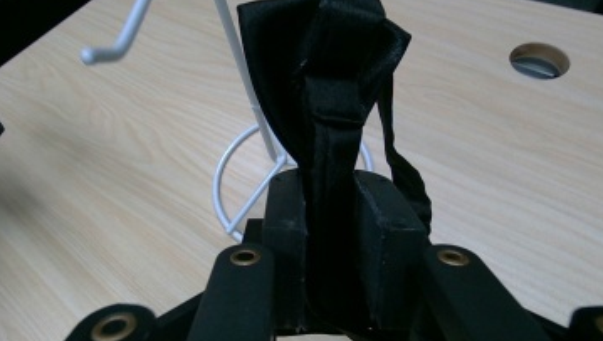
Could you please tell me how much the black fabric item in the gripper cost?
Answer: Sorry, the photo can't show that.
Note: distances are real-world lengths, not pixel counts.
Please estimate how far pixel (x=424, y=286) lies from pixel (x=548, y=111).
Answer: 0.315 m
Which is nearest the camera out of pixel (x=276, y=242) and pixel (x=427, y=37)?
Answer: pixel (x=276, y=242)
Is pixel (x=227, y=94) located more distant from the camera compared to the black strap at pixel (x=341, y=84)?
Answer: yes
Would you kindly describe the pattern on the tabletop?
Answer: The tabletop has a light wood-grain pattern with fine streaks.
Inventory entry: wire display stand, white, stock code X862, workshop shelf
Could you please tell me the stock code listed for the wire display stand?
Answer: The stock code listed for the wire display stand is X862.
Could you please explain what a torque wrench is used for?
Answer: A torque wrench is used to tighten a bolt or nut to a specific torque.
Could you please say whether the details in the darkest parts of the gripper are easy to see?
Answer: No, the darkest parts of the gripper are in deep shadow, so their details are hard to make out.
